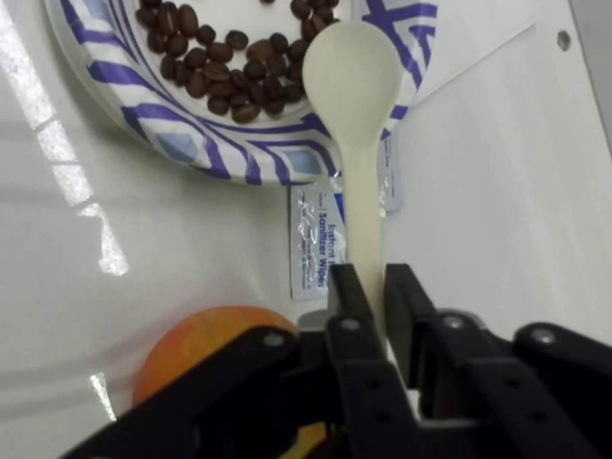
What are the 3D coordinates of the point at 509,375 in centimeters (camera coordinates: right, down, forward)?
(3.7, 2.7, 10.2)

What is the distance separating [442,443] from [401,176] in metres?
0.200

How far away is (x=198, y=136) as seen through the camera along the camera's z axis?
0.657ft

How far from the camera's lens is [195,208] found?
0.744 feet

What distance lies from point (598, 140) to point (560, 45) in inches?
2.65

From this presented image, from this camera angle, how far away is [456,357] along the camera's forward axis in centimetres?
11.2

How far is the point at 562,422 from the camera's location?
89 mm

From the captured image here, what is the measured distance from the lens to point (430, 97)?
29.1cm

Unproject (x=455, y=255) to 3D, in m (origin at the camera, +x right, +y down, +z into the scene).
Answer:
(0.081, 0.014, 0.302)

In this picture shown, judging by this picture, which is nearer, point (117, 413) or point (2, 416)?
point (2, 416)

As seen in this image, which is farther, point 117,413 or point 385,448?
point 117,413

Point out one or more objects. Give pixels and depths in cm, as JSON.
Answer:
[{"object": "cream-coloured spoon", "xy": [353, 79], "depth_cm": 19.6}, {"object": "reddish fruit", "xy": [196, 342], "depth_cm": 18.4}, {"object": "wipes packet", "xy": [314, 241], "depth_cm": 25.5}, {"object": "bowl", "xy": [240, 156], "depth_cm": 20.9}]

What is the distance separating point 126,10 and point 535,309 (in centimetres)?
27.6

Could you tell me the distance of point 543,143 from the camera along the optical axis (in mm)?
336

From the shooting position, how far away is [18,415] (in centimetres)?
19.3

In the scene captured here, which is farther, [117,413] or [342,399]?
[117,413]

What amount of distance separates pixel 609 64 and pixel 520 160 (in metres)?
0.089

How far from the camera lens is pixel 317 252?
256 millimetres
